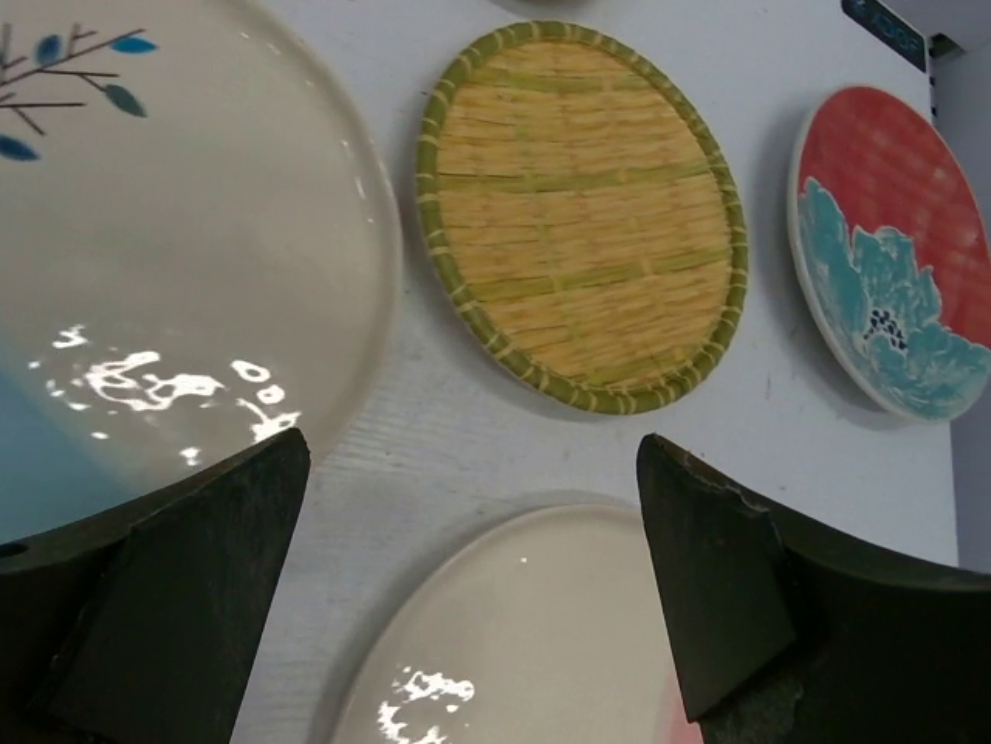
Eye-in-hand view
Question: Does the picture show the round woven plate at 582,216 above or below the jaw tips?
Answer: above

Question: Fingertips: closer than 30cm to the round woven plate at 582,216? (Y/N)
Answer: Y

